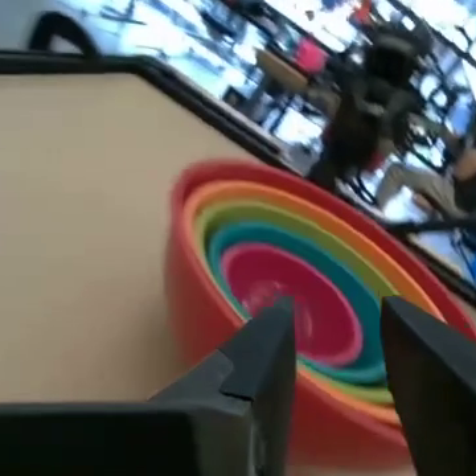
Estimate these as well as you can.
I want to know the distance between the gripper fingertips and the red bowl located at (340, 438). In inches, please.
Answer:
4.5
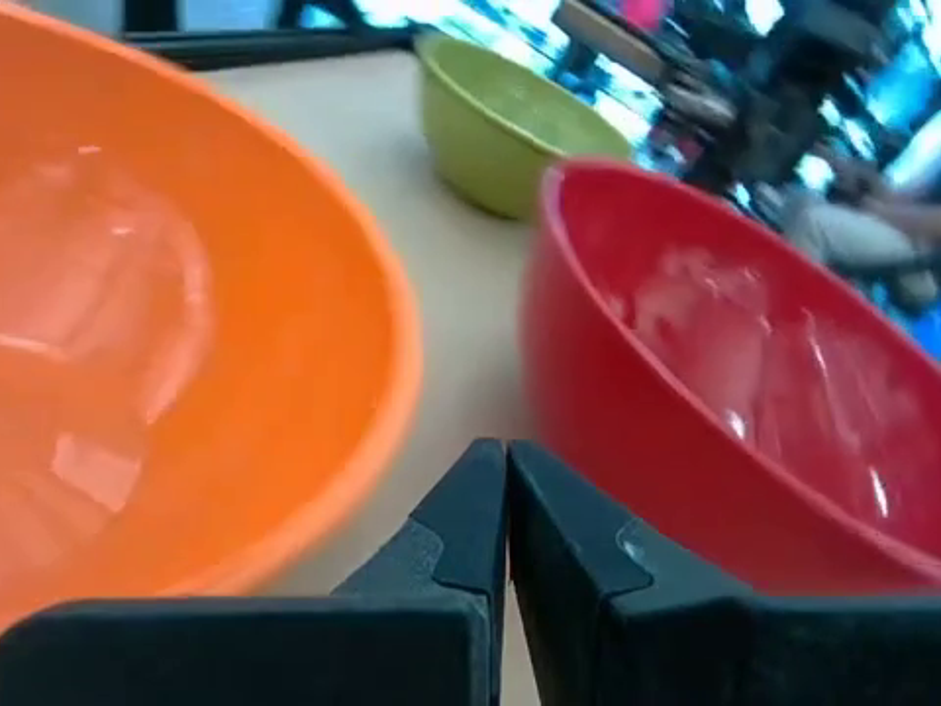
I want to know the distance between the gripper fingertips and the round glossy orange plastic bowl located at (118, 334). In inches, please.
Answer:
7.1
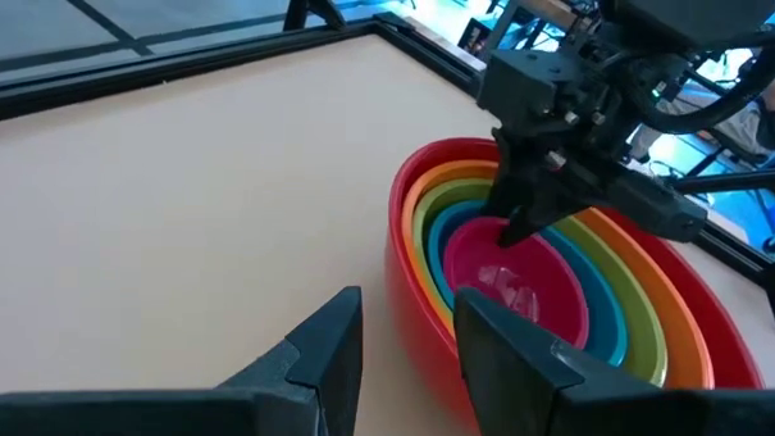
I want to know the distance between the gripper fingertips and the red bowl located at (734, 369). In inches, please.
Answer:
11.1
